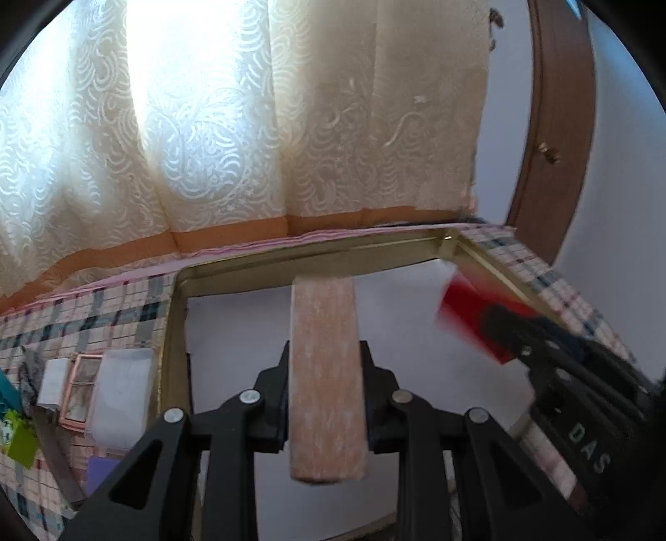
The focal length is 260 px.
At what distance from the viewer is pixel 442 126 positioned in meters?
0.283

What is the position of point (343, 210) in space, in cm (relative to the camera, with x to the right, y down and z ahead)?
(2.3, -10.0, 33.2)

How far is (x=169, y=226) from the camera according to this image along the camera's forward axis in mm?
262

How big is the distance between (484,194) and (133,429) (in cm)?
70.5

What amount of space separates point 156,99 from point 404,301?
32.3 centimetres

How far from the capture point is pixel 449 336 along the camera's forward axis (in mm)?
200

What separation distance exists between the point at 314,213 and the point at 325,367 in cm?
27.0

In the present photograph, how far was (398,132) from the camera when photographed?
27.3 cm

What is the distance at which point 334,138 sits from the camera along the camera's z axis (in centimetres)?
26.1

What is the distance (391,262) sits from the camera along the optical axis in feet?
0.874

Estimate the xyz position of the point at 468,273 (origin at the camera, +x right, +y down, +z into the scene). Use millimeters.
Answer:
(164, -13, 260)

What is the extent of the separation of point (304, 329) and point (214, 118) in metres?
0.229

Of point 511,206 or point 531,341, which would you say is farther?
point 511,206

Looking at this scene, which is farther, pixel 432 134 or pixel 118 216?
pixel 432 134

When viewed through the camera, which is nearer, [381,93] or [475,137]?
[381,93]

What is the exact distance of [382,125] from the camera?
0.264 m

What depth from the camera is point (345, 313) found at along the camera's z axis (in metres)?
0.094

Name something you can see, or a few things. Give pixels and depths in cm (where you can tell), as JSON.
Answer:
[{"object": "plaid cloth", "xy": [103, 308]}, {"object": "long pink patterned block", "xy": [324, 375], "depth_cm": 7.9}, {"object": "gold-rimmed tray", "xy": [291, 254], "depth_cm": 22.0}, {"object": "red brick", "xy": [470, 316]}]
